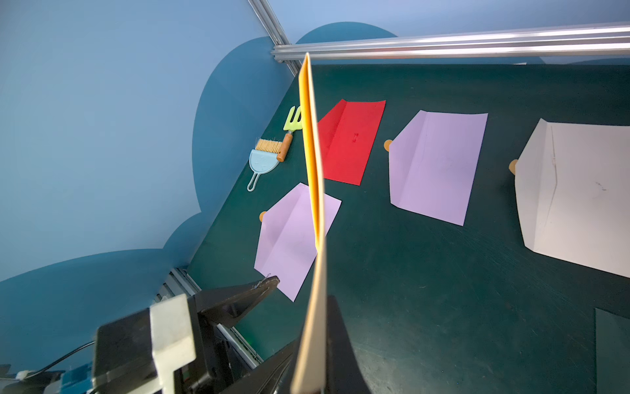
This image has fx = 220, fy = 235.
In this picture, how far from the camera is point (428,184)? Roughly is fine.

17 inches.

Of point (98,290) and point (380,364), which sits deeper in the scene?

Point (98,290).

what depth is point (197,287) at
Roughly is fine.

23 inches.

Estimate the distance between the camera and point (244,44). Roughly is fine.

25 inches.

